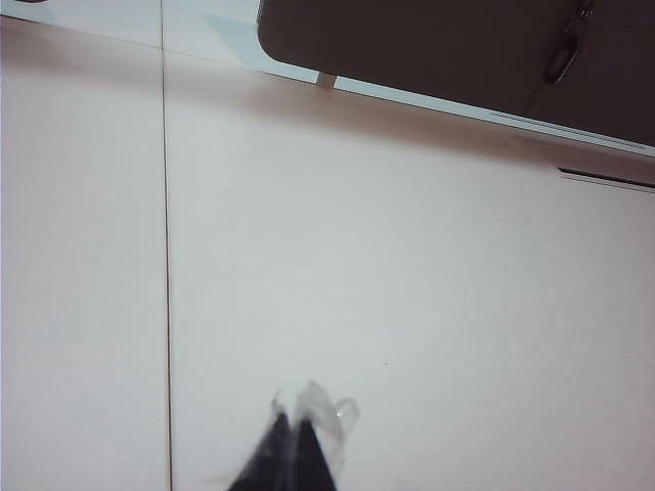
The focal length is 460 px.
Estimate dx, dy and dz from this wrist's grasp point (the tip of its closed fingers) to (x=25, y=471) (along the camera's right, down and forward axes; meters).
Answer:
(-0.111, 0.049, 0.084)

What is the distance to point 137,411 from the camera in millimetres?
210

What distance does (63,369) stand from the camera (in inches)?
8.44

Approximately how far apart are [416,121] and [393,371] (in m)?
0.432

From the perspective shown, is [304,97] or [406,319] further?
[304,97]

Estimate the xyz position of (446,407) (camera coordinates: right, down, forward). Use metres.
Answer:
(0.063, 0.092, 0.266)

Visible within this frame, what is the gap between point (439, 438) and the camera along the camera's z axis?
0.817 ft

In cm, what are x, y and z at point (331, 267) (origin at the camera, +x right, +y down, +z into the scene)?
(-0.4, 1.5, 33.1)

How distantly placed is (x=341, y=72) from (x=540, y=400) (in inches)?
18.06

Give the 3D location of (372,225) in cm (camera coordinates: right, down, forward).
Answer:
(3.0, -1.8, 39.0)

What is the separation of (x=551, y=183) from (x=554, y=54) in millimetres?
204

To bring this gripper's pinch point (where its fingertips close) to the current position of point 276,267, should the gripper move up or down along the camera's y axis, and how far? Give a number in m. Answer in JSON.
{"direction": "up", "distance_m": 0.024}

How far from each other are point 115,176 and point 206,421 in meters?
0.202

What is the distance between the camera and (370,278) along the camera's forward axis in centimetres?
33.6

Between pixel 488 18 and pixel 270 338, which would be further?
pixel 488 18

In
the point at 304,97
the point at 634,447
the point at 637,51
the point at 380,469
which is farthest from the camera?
the point at 637,51

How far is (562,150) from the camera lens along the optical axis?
720mm

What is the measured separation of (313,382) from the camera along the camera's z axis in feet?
0.824

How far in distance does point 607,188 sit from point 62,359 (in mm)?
679

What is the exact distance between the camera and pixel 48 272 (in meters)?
0.253

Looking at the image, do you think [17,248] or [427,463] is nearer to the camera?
[427,463]

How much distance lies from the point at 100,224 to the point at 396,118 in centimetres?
41.7

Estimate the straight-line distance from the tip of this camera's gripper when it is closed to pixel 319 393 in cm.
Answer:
15.7

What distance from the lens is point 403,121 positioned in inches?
23.98

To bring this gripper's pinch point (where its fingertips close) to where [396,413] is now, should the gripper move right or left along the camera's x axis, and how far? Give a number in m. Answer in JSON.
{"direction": "right", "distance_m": 0.042}

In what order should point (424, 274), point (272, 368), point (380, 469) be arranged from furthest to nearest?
point (424, 274), point (272, 368), point (380, 469)

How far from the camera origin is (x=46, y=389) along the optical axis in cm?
20.5
